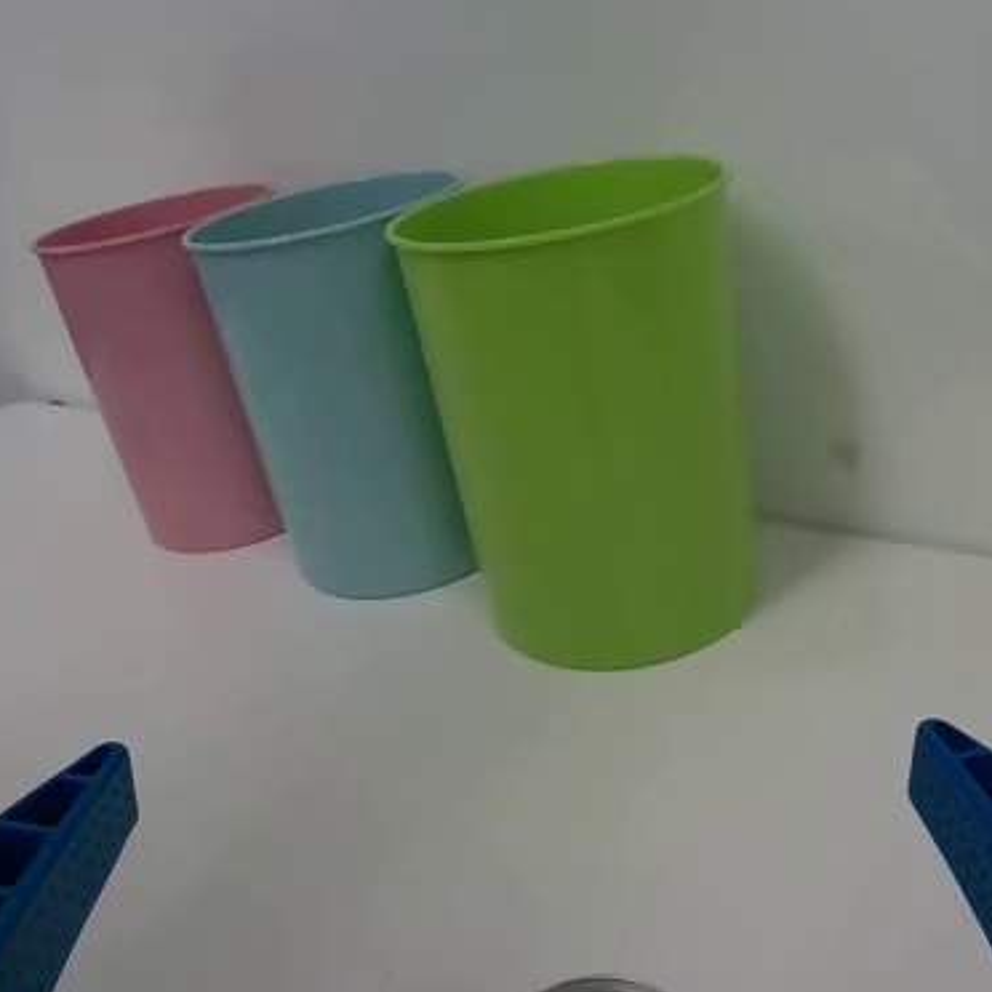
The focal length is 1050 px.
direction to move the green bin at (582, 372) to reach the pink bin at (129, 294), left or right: left
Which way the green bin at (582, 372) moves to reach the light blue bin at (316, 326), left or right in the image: left.
